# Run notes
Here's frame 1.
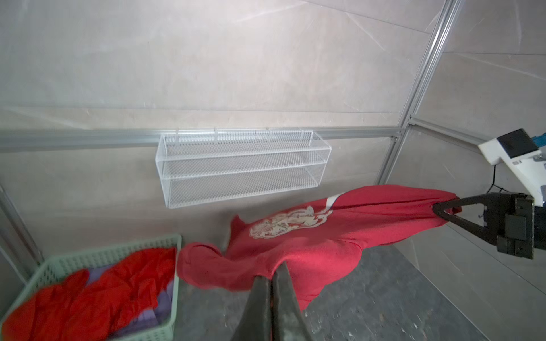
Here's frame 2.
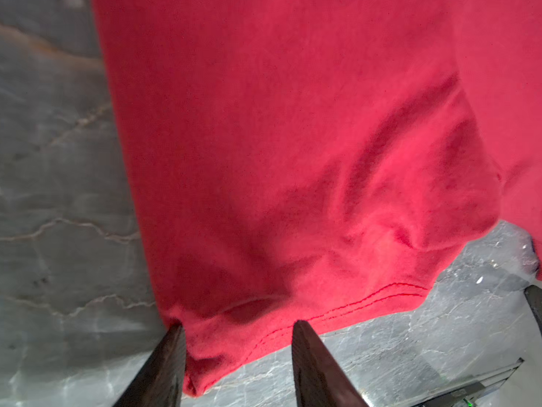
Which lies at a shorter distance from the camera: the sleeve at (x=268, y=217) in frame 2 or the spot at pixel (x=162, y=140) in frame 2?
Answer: spot at pixel (x=162, y=140) in frame 2
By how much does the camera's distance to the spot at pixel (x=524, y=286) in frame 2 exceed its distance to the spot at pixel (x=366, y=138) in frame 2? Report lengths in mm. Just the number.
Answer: 220
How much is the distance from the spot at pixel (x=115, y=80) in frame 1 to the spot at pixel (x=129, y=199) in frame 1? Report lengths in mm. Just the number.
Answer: 295
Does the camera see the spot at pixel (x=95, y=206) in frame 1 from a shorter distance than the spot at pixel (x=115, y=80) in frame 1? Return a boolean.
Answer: False
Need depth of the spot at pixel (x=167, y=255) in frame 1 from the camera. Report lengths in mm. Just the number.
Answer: 589
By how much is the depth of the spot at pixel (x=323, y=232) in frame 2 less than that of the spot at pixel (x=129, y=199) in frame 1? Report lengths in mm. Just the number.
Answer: 434
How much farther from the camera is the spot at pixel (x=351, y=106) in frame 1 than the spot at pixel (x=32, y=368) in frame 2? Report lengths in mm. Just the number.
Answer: 573
